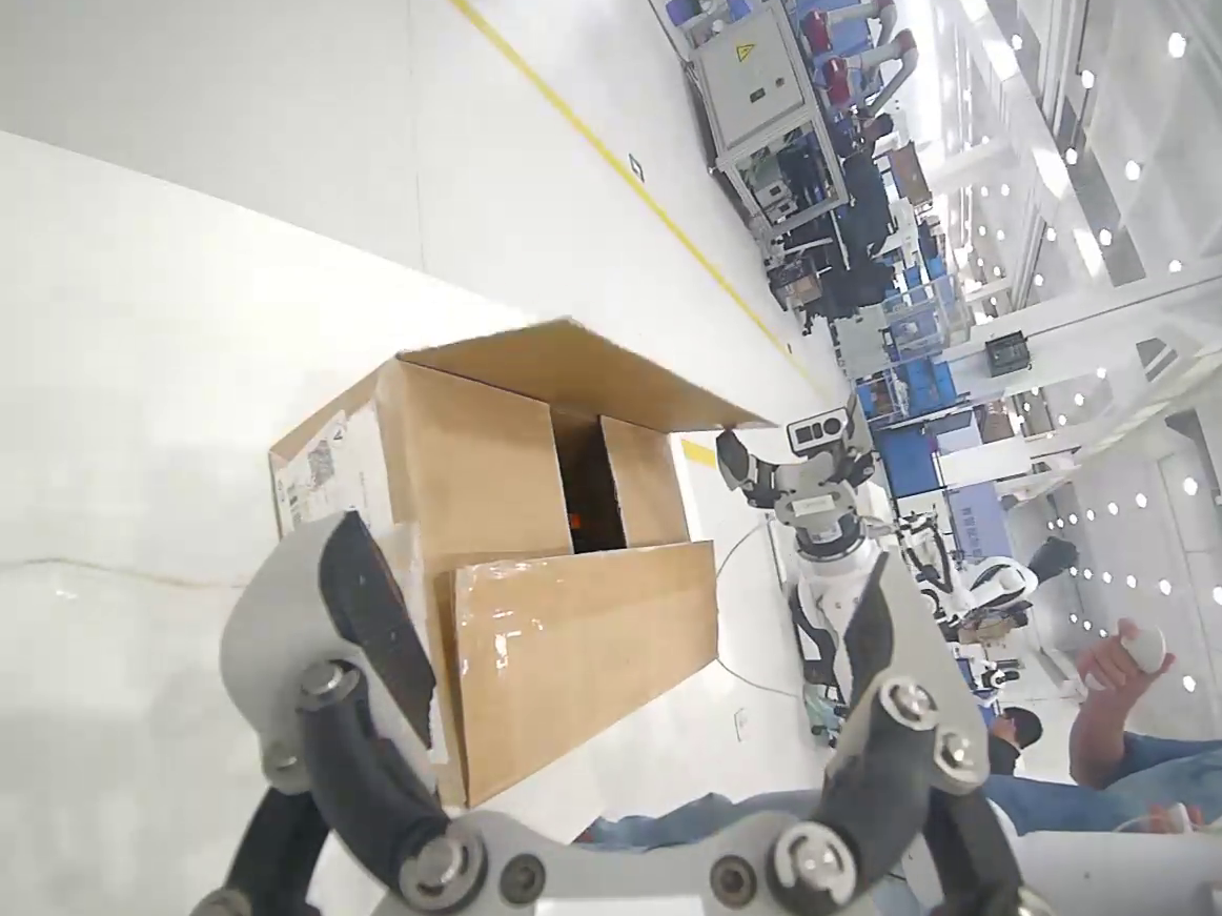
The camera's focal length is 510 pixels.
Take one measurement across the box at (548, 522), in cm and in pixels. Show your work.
Real size: about 27.6 cm
Edge pixels: (443, 347), (653, 697)
Size in pixels = sqrt((653 - 443)^2 + (697 - 347)^2) = 408 px
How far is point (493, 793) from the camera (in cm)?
25.4
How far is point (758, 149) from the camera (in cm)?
388.6
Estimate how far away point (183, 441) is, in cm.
30.7
